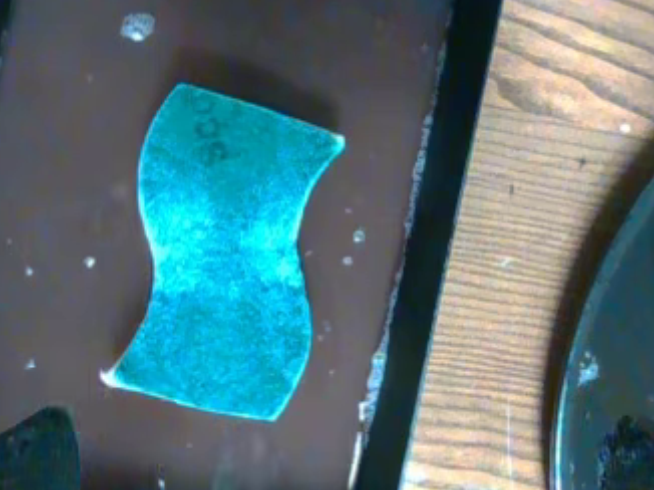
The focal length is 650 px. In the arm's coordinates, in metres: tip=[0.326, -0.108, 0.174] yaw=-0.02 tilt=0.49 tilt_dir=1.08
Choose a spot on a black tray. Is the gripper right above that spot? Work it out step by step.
Black tray: at (422, 276)
Spot straight below the gripper: (239, 291)
Error right in the picture ≈ 0.076 m
Error up in the picture ≈ 0.006 m
Picture right, in the arm's axes = (cos(yaw), sin(yaw)) = (cos(-0.02), sin(-0.02)) = (1.000, -0.020)
Picture up, in the arm's axes = (-sin(yaw), cos(yaw)) = (0.020, 1.000)
Move = error right · picture right + error up · picture up = 0.076 · (1.000, -0.020) + 0.006 · (0.020, 1.000) = (0.076, 0.004) m
Goal = tip + move = (0.326, -0.108) + (0.076, 0.004) = (0.402, -0.104) m
Distance to move = √(0.076² + 0.004²) = 0.076 m
Lined up (within 0.02 m)? 0.076 ≥ 0.02, so no
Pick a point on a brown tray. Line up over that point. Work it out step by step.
Brown tray: at (77, 135)
Spot straight below the gripper: (239, 291)
Error right in the picture ≈ -0.061 m
Error up in the picture ≈ 0.060 m
Picture right, in the arm's axes = (cos(yaw), sin(yaw)) = (cos(-0.02), sin(-0.02)) = (1.000, -0.020)
Picture up, in the arm's axes = (-sin(yaw), cos(yaw)) = (0.020, 1.000)
Move = error right · picture right + error up · picture up = -0.061 · (1.000, -0.020) + 0.060 · (0.020, 1.000) = (-0.060, 0.061) m
Goal = tip + move = (0.326, -0.108) + (-0.060, 0.061) = (0.266, -0.047) m
Distance to move = √((-0.060)² + 0.061²) = 0.086 m
Lined up already (within 0.02 m)? 0.086 ≥ 0.02, so no
